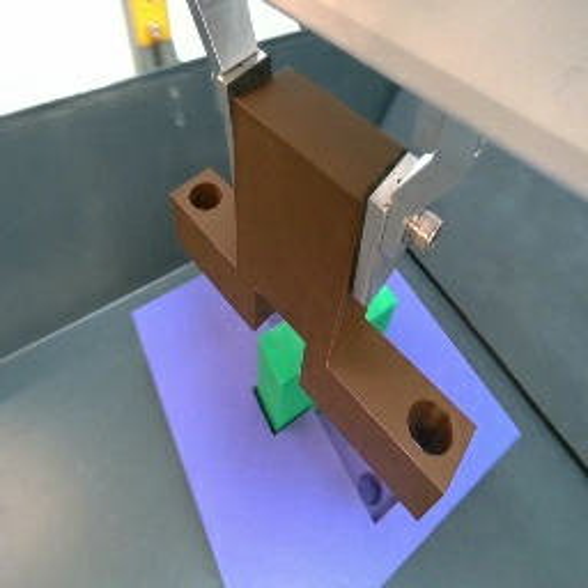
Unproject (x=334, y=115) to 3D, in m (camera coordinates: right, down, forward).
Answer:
(0.017, -0.048, 0.128)

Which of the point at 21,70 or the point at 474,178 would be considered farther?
the point at 474,178

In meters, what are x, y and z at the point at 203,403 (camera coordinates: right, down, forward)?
(-0.064, 0.062, 0.272)

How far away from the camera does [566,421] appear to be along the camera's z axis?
32.9 cm

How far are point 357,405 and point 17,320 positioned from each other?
327 millimetres

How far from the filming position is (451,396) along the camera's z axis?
29.0 centimetres

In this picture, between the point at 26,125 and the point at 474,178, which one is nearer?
the point at 26,125

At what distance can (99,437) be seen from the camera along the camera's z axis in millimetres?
306

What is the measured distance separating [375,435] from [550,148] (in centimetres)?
11.1

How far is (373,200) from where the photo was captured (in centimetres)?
10.6

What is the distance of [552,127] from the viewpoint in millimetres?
62

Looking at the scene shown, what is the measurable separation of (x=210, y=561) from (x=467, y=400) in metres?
0.223

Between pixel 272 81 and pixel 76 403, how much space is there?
0.954ft

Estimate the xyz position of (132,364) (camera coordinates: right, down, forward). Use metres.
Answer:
(-0.148, 0.050, 0.340)

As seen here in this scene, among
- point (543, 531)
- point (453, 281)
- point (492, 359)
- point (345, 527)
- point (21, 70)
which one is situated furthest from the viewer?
point (453, 281)

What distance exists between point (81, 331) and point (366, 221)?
0.335 metres

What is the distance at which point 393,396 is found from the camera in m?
0.154

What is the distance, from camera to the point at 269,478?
0.820 ft

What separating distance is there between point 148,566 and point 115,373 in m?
0.132

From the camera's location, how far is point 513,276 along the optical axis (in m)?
0.363

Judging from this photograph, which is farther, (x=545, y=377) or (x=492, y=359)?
(x=492, y=359)

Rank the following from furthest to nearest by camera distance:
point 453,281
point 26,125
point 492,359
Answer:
point 453,281 → point 492,359 → point 26,125

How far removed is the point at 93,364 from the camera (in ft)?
1.105
